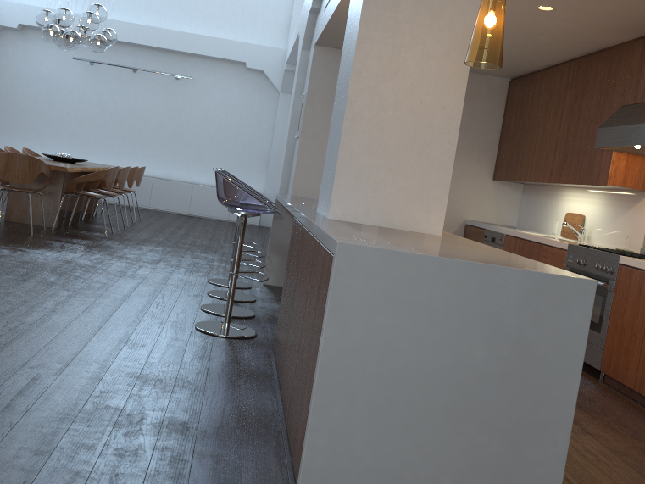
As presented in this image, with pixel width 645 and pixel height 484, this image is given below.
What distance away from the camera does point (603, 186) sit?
19.4 feet

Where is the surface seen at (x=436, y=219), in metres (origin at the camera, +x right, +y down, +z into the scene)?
(0.59, -0.12, 3.90)

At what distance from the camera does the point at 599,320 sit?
17.2ft

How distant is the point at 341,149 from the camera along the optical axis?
12.5ft

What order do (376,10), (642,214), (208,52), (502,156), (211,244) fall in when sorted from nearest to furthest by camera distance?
(376,10), (642,214), (502,156), (211,244), (208,52)

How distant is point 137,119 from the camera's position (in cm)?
1406

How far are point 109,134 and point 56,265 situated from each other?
833 cm

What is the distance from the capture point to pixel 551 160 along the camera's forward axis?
6.99 m

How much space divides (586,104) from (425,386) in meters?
4.63

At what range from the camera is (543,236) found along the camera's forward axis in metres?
6.56

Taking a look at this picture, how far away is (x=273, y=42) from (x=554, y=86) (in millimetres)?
8045

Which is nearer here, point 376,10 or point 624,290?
point 376,10

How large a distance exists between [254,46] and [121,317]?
10026 mm

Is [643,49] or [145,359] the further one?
[643,49]

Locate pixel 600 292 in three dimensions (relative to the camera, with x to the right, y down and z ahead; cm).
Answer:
(193, 35, 528)

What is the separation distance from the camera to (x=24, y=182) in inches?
306

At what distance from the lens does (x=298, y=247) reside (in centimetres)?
387

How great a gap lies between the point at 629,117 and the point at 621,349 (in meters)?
1.72

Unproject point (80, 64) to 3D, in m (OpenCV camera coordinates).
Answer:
(-4.54, -3.31, 13.85)

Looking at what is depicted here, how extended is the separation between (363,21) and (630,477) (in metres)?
2.44

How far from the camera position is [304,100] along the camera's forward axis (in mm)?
8310

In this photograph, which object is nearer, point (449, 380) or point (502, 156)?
point (449, 380)

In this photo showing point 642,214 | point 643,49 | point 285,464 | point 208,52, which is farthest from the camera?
point 208,52
